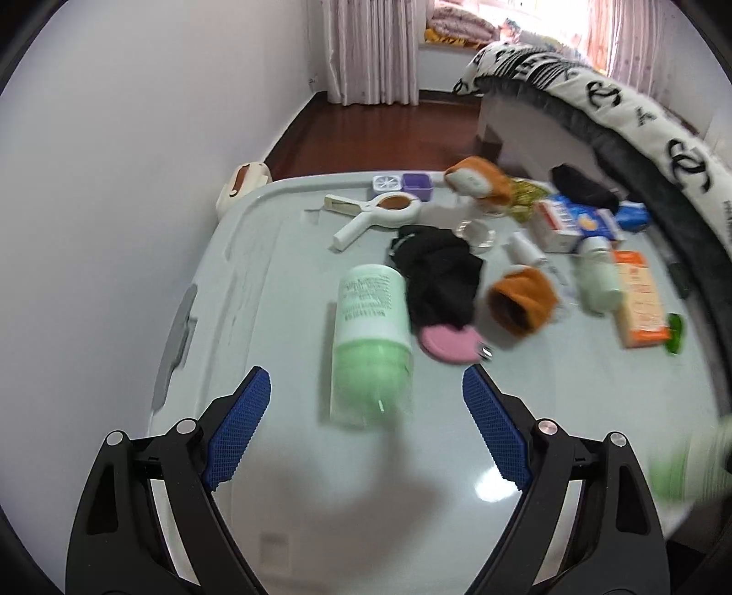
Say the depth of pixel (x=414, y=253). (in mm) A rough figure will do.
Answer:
205 mm
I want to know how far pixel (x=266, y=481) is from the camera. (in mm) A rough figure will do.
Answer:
140 mm
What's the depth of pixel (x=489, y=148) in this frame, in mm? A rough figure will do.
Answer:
1151 mm
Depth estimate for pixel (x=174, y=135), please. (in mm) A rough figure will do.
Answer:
426 mm
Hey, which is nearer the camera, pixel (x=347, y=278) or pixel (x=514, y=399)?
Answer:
pixel (x=514, y=399)
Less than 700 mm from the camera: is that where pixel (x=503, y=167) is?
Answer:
no
